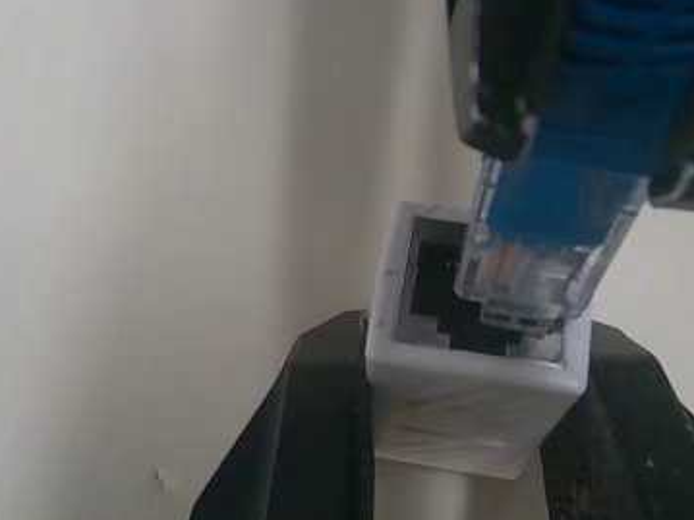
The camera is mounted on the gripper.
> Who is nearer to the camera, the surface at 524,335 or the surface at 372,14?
The nearer one is the surface at 524,335.
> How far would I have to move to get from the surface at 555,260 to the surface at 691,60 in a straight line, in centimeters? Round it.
That's roughly 2 cm.
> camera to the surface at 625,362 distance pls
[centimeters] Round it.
Looks like 8 cm.
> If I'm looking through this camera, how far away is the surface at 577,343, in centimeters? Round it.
It's 7 cm away.
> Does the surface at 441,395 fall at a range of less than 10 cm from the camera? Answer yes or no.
Yes
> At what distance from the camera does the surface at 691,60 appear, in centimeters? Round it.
It's roughly 5 cm from the lens.
